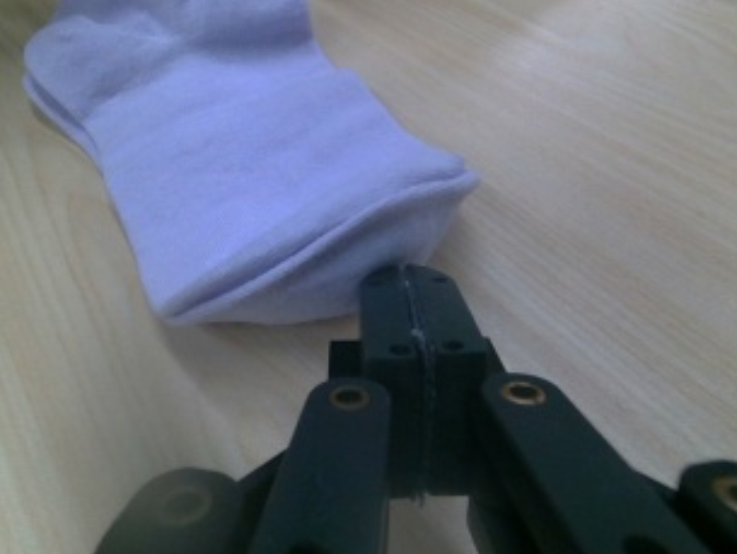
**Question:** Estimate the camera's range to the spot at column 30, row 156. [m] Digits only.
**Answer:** 0.173

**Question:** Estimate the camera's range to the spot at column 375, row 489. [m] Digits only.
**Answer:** 0.053

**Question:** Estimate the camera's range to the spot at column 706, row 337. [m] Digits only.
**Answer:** 0.118

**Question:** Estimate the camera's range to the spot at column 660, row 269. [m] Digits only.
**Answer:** 0.129

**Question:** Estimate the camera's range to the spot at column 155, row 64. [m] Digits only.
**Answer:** 0.172

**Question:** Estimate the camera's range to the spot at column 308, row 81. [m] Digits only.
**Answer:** 0.167

